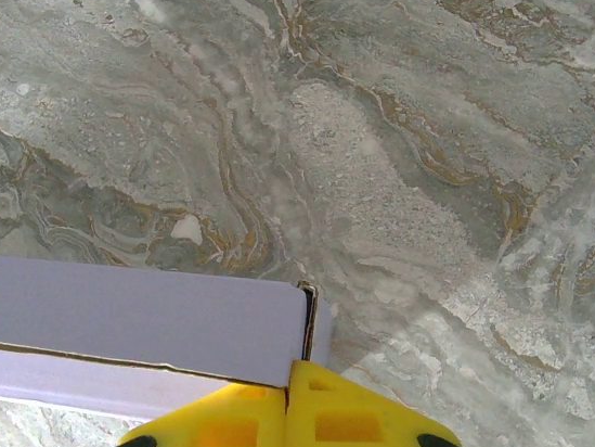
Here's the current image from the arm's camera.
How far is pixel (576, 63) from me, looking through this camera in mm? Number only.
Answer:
273
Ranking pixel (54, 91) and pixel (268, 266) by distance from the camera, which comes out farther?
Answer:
pixel (54, 91)
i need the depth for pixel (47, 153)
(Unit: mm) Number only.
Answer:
296
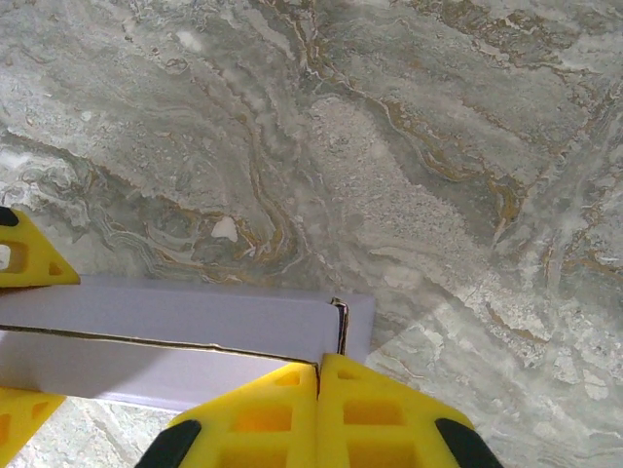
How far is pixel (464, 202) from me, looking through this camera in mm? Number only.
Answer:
256
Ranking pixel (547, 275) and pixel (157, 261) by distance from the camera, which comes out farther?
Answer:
pixel (157, 261)
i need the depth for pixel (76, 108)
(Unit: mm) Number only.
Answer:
344
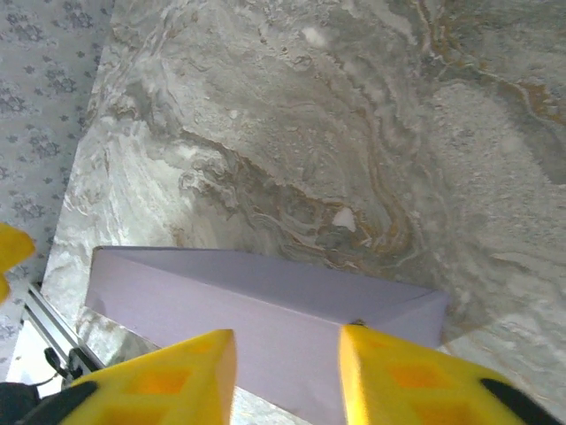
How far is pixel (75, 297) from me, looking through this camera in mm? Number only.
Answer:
536
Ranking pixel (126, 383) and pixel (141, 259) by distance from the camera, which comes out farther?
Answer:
pixel (141, 259)
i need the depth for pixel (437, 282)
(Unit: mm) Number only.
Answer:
241
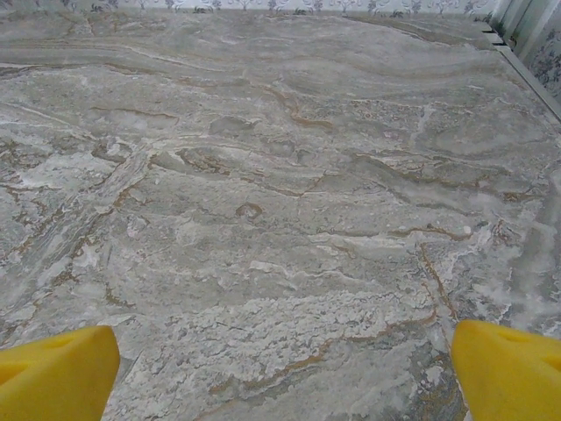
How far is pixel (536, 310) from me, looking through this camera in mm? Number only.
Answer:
164
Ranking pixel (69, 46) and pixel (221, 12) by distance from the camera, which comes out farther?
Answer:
pixel (221, 12)
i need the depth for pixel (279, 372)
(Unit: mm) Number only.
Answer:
144
